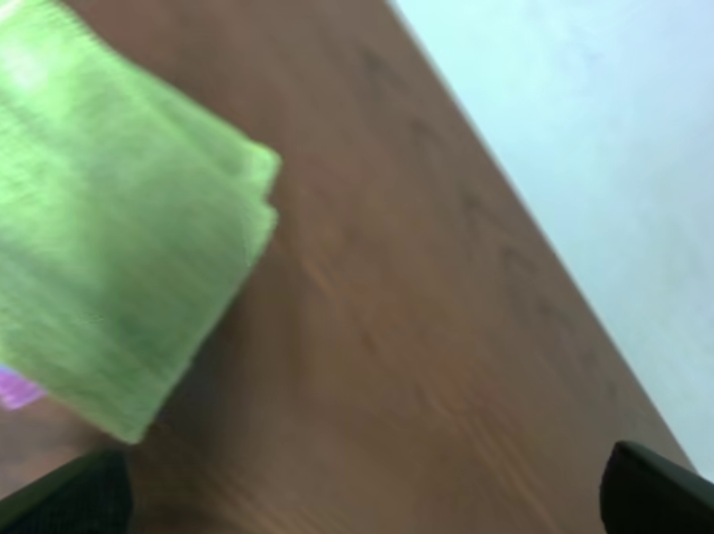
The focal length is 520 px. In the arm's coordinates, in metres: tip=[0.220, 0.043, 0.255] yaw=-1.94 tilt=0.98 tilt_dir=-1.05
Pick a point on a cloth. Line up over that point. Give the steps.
Cloth: at (61, 214)
Where the gripper would land: (24, 429)
Error right in the picture ≈ -0.022 m (as if seen from straight overhead; perspective puts the point's pixel right of the landing spot)
Error up in the picture ≈ 0.089 m
Picture right, in the arm's axes = (cos(yaw), sin(yaw)) = (cos(-1.94), sin(-1.94)) = (-0.361, -0.933)
Picture up, in the arm's axes = (-sin(yaw), cos(yaw)) = (0.933, -0.361)
Move = error right · picture right + error up · picture up = -0.022 · (-0.361, -0.933) + 0.089 · (0.933, -0.361) = (0.091, -0.012) m
Goal = tip + move = (0.220, 0.043) + (0.091, -0.012) = (0.311, 0.031) m
Distance to move = √(0.091² + (-0.012)²) = 0.092 m
Already lined up (within 0.02 m)? 0.092 ≥ 0.02, so no
